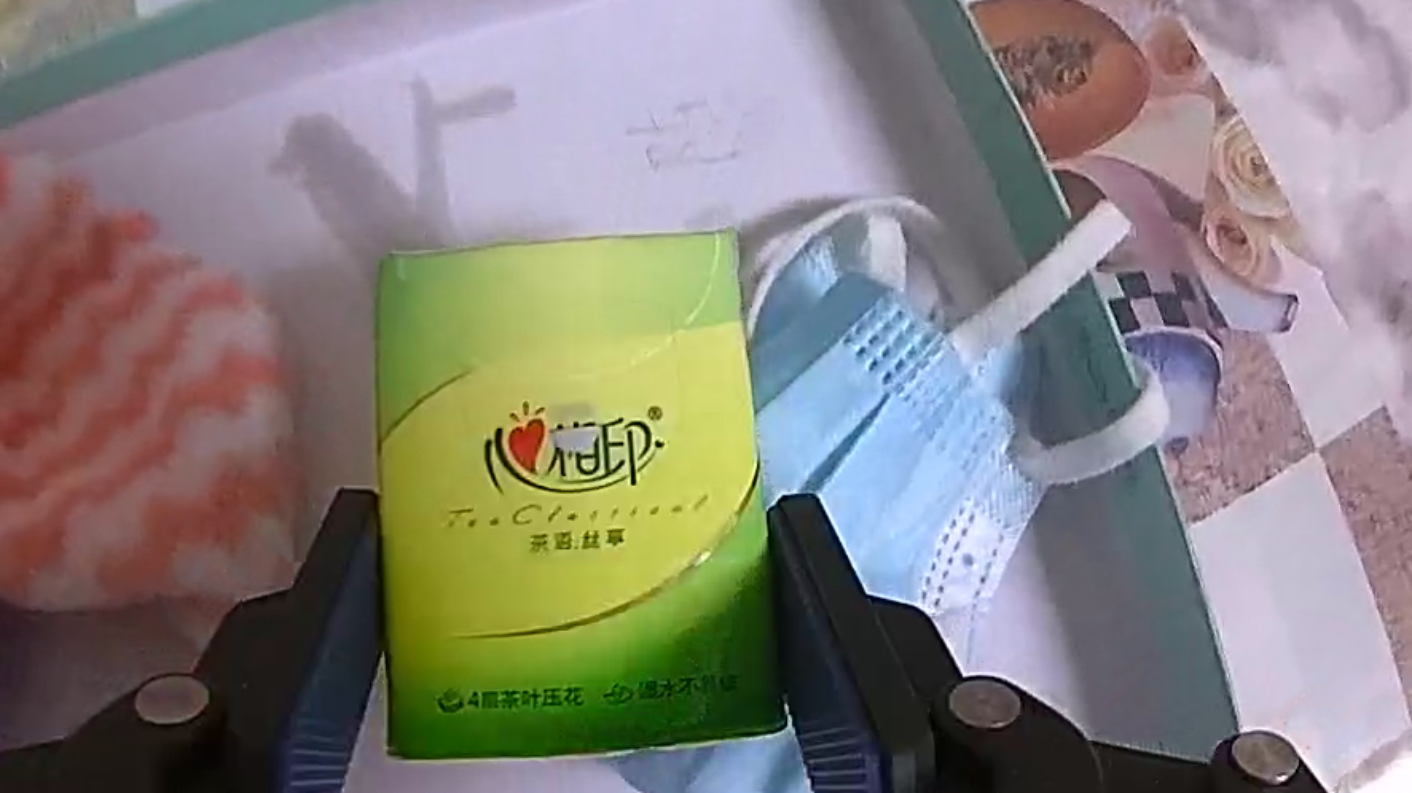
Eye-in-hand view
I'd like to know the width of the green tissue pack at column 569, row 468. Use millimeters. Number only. 44
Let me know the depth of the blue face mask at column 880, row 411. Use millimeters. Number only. 133
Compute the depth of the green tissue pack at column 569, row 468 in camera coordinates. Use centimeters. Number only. 11.0
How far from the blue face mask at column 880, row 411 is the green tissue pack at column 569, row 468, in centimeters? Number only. 4.9
